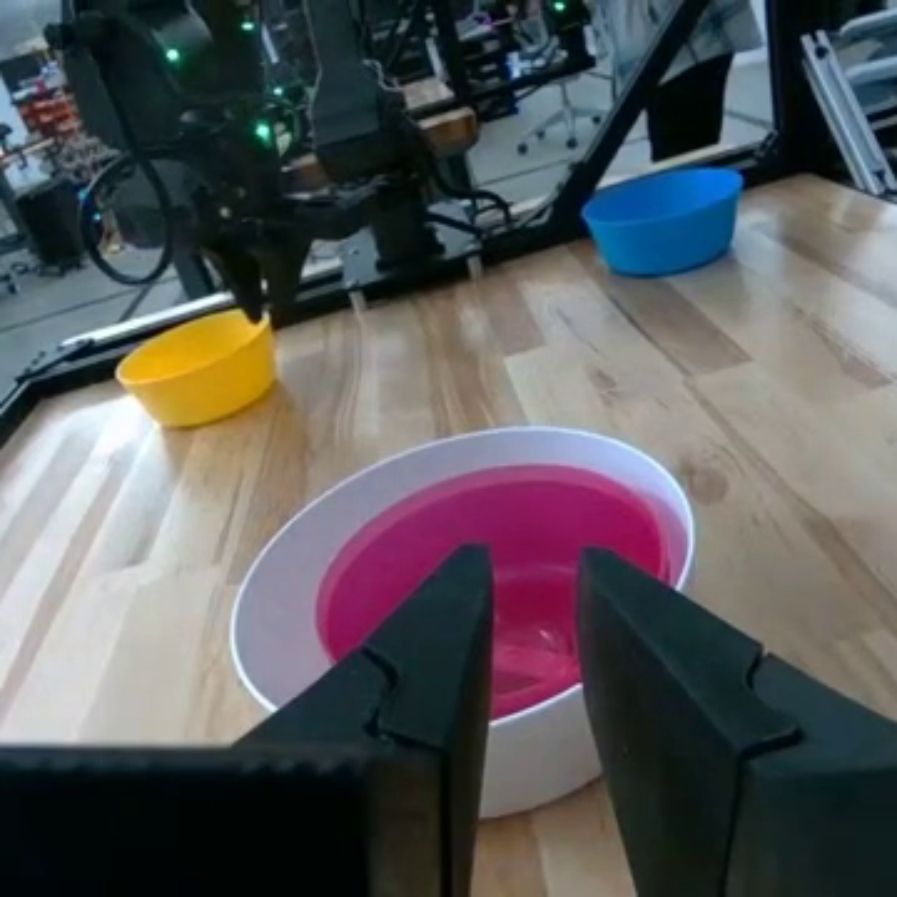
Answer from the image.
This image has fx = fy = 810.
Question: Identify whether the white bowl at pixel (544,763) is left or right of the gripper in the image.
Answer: Right for the white bowl at pixel (544,763).

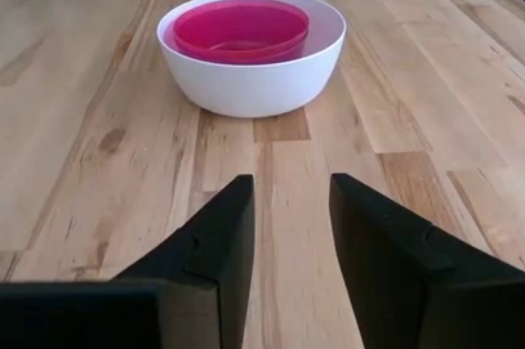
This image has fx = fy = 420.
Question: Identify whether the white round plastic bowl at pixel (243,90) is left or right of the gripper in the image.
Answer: Left for the white round plastic bowl at pixel (243,90).

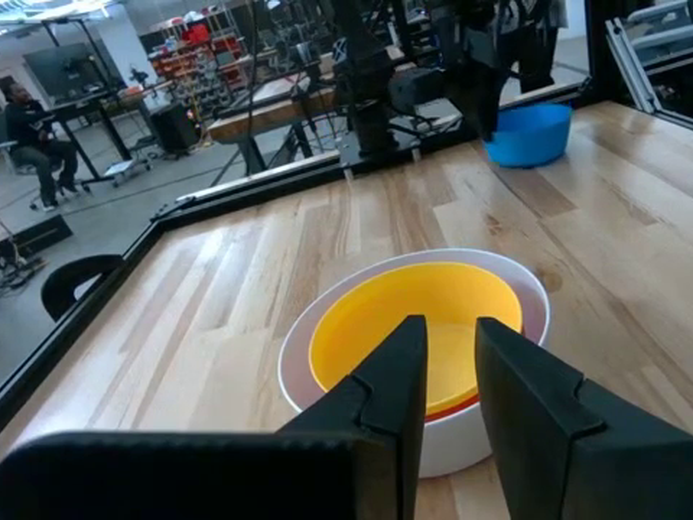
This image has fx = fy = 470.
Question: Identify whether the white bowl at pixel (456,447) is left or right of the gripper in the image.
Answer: Right for the white bowl at pixel (456,447).

